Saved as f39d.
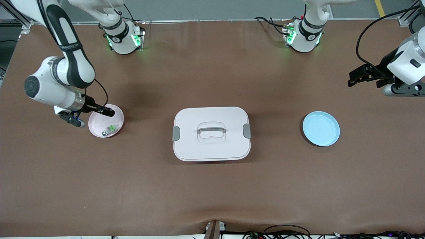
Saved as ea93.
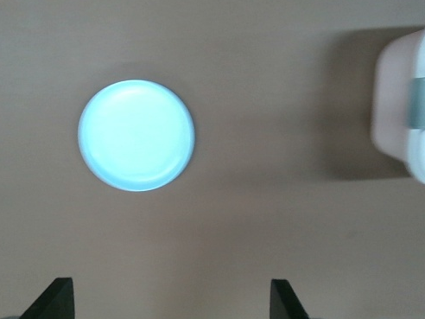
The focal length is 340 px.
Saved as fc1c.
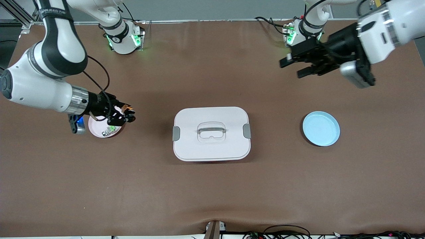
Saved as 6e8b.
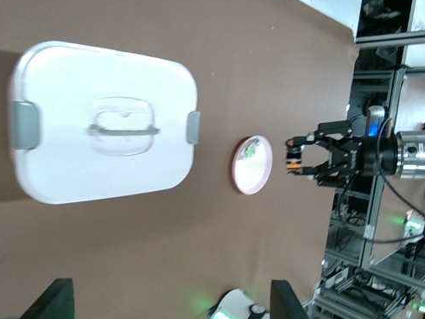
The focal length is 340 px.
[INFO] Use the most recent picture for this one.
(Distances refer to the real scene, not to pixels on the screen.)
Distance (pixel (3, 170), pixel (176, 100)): 33.1 cm
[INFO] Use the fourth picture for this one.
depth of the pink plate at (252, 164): 105.8 cm
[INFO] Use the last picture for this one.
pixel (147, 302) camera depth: 84.3 cm
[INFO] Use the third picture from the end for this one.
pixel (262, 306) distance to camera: 66.3 cm
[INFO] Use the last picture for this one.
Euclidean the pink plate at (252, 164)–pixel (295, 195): 33.1 cm
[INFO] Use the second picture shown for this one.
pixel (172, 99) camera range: 54.9 cm
